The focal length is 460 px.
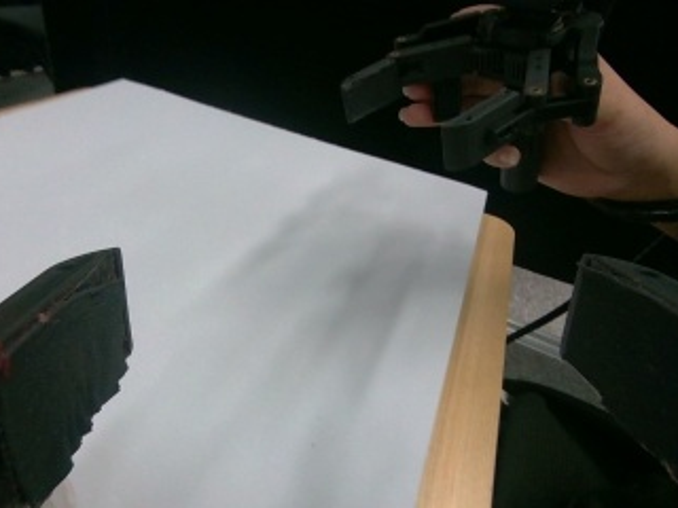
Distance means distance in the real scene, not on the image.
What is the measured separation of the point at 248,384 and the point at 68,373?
19.8 cm

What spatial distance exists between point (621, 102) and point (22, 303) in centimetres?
30.6

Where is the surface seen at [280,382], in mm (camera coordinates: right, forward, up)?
(-34, 263, -74)

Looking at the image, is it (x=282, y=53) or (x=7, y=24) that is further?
(x=7, y=24)

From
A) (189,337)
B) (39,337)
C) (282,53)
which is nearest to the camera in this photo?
(39,337)

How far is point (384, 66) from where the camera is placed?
0.27 meters

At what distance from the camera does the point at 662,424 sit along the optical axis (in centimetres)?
7.4

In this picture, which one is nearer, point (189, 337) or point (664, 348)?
point (664, 348)

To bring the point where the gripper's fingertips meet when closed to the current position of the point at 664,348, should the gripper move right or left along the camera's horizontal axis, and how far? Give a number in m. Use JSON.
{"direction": "right", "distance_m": 0.049}

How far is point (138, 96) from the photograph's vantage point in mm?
576

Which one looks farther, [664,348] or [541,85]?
[541,85]

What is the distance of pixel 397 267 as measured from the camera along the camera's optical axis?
38.1 centimetres

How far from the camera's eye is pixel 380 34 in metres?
1.04

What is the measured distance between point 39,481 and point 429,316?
29.8 centimetres

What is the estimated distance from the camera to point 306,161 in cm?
51.1

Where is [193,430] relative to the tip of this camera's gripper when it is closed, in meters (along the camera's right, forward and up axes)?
(-0.074, 0.112, -0.081)

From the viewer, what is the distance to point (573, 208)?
1.16 metres

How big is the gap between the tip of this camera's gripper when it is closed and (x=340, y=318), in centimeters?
20.6

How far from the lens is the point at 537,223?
1214 mm

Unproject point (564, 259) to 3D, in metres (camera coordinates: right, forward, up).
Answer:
(0.586, 1.248, -0.014)

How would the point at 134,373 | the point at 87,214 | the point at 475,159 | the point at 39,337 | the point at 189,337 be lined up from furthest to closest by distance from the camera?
the point at 87,214, the point at 189,337, the point at 134,373, the point at 475,159, the point at 39,337

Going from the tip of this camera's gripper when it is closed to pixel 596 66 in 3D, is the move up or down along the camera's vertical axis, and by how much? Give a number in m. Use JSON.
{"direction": "up", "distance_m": 0.093}

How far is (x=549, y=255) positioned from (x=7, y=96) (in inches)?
90.57

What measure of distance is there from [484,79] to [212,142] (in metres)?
0.32

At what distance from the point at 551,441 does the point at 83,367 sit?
0.32 m

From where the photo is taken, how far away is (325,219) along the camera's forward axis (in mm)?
420

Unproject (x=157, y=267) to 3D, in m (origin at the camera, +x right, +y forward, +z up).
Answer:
(-0.129, 0.318, -0.010)
